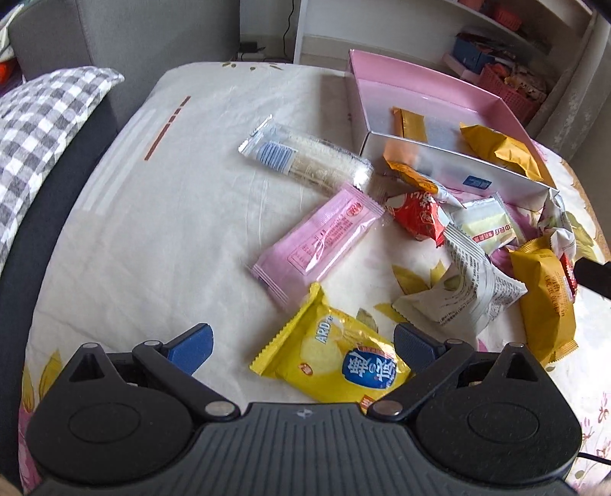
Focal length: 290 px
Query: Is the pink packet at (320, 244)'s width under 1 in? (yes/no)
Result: no
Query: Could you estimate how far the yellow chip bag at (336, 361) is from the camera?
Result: about 150 mm
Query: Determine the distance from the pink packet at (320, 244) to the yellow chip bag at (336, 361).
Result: about 74 mm
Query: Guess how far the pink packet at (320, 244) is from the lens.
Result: about 184 mm
